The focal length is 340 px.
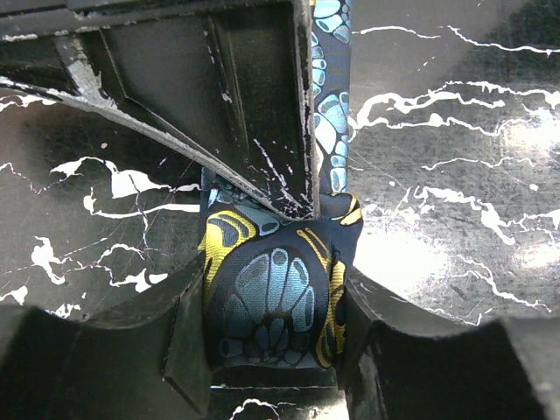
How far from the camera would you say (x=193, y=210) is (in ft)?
0.52

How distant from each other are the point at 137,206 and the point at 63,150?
4.5 cm

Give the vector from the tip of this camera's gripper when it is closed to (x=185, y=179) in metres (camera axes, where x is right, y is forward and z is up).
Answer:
(-0.043, 0.011, 0.035)

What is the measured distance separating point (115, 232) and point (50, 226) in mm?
30

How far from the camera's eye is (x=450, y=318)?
15.6 cm

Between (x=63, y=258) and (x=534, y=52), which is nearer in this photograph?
(x=63, y=258)

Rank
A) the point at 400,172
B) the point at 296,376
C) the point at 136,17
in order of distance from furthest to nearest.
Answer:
the point at 400,172 > the point at 296,376 > the point at 136,17

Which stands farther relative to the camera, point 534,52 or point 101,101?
point 534,52

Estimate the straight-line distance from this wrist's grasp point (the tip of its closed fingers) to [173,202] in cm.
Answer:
5.4

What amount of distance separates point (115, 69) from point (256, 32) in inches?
1.50

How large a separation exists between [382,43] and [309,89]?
0.12m

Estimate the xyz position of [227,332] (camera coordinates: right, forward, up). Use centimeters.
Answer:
(-1.4, 9.1, -3.2)

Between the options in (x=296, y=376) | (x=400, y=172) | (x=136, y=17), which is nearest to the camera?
(x=136, y=17)

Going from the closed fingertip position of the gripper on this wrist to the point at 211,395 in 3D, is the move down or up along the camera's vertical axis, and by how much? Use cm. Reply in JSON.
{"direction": "down", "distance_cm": 2.0}

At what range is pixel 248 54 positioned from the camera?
8.2cm

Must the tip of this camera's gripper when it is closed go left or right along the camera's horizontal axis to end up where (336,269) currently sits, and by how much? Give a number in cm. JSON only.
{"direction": "right", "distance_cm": 2.1}

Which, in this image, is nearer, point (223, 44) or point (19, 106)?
point (223, 44)

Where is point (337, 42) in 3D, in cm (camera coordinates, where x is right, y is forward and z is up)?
(2.6, 15.9, 8.0)

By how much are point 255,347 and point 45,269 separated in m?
0.10

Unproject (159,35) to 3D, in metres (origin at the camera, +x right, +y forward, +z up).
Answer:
(-0.029, 0.080, 0.042)

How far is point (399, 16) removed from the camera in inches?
7.39

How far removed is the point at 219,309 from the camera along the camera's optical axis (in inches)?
3.24

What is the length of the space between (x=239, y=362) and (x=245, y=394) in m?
0.04

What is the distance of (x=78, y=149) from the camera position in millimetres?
160

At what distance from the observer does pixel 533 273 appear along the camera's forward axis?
0.16m

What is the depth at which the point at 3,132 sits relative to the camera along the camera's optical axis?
0.525ft

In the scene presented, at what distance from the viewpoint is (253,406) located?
14.3 cm
